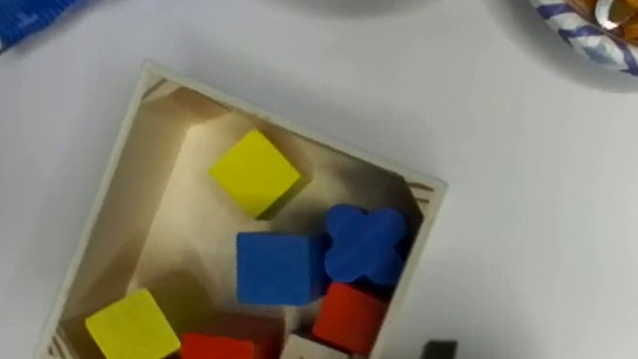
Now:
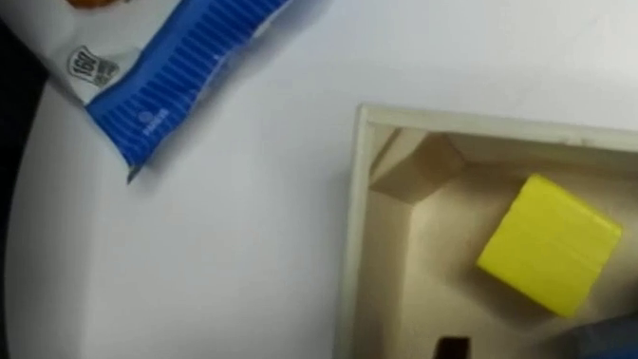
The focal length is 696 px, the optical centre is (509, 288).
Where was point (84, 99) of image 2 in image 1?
out of view
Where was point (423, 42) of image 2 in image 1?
[225, 27]
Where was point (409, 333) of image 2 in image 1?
[166, 206]
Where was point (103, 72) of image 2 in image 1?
out of view
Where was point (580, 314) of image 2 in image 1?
[280, 224]
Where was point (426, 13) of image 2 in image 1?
[231, 10]
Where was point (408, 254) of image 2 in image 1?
[179, 155]
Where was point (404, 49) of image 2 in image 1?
[211, 27]
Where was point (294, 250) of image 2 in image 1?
[104, 131]
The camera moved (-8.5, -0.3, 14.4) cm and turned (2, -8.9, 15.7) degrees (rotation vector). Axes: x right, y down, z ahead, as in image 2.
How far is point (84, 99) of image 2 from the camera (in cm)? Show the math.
Match in image 1: out of view, so can't triangulate
Estimated depth ≈ 20.9 cm
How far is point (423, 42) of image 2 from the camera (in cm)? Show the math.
Match in image 1: (225, 27)
Lens distortion: small
Corrected for the turn = (225, 27) rotated by (-2, 8.9, -15.7) degrees = (294, 134)
Parallax in x = 294 - 423 = -129 px
Pixels from centre = 294 - 509 = -215 px
Depth = (focal length × move right - pixels from centre × move ahead) / parallax = (696 × (-8.5) - (-215) × 14.4) / (-129) = (-5916 - (-3096)) / (-129) = -2820 / (-129) = 21.9 cm
